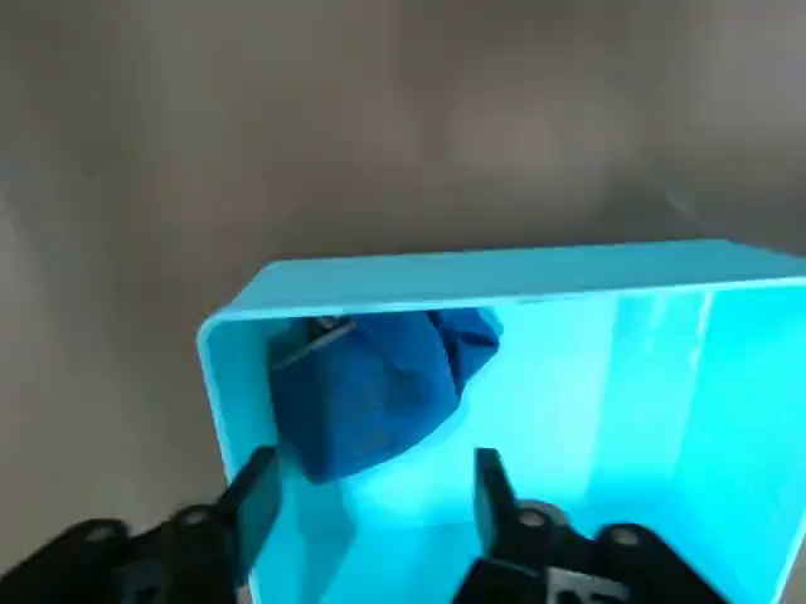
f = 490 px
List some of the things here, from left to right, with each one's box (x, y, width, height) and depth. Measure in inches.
light blue plastic bin: [198, 240, 608, 364], 13.8 in
dark blue cloth: [271, 310, 228, 172], 12.0 in

